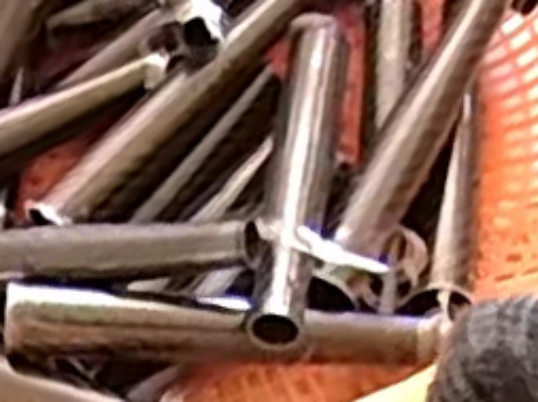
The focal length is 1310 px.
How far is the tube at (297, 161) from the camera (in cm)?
45.5
